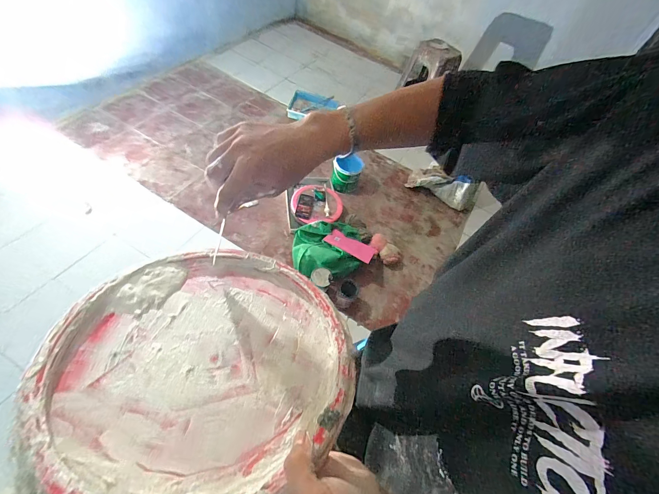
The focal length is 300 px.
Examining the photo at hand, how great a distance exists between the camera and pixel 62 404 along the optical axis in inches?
10.46

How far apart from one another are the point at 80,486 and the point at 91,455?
0.03m

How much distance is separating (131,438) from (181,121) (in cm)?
216.6

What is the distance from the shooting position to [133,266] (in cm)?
153.8

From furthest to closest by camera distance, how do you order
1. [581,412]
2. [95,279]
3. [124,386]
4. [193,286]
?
[95,279], [193,286], [124,386], [581,412]

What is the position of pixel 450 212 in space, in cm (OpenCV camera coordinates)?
(82.1, -23.7, 204.9)

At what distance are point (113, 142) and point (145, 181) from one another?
0.39 metres

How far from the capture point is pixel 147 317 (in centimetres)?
34.8

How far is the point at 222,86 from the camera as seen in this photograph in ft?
7.65

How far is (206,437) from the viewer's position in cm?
27.6

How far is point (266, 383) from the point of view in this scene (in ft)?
1.06

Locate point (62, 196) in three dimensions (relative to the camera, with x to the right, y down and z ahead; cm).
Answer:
(-142.4, -27.0, 161.5)

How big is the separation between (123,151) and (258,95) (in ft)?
3.39

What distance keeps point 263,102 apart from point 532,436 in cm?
249.3

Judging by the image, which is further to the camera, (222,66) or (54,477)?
(222,66)

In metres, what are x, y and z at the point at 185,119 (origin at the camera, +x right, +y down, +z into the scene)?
(-0.958, -0.846, 2.014)

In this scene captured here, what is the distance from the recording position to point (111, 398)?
281 millimetres

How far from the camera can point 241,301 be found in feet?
1.29

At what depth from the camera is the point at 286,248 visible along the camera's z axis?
165.5 centimetres

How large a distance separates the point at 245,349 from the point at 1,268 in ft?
5.64

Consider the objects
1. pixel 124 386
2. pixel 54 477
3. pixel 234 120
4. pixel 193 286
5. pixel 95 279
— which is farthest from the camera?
pixel 234 120

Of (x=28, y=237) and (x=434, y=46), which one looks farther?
(x=434, y=46)

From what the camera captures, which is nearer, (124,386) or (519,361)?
(519,361)
